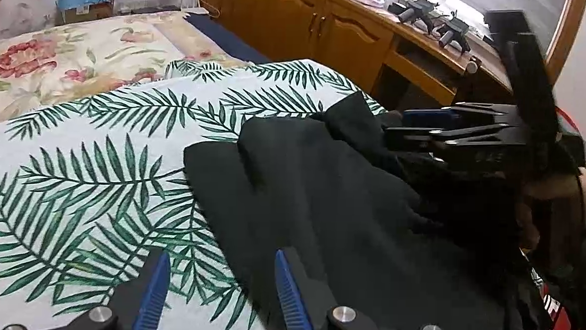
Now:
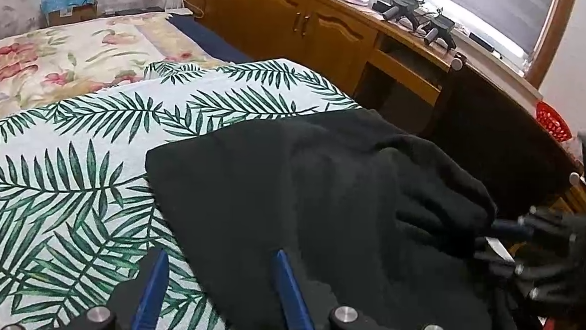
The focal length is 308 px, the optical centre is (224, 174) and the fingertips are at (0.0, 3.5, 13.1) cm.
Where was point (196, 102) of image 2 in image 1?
[228, 100]
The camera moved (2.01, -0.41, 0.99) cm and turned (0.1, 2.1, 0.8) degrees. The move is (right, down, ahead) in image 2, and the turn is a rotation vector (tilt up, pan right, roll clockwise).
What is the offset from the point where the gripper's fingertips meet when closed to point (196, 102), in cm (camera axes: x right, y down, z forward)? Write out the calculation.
Same point in image 1: (228, 100)
Lens distortion: small
Without the rotation = (228, 100) rotated by (-0.1, -2.1, -0.8) degrees = (216, 101)
Disparity in x = 216 - 196 = 20 px
Pixels from centre = 216 - 224 = -8 px
Depth = (focal length * move right - pixels from centre * move ahead) / disparity = (308 * 2.01 - (-8) * 0.99) / 20 = (619.08 - (-7.92)) / 20 = 627 / 20 = 31.4 cm
Right of the camera: about -3.0 cm
Down from the camera: about -7.5 cm
From the fingertips = (right, down, depth) - fingertips = (-3.0, -7.5, 31.4) - (0.0, 3.5, 13.1) = (-3.0, -11.0, 18.3) cm
Between the fingers? no
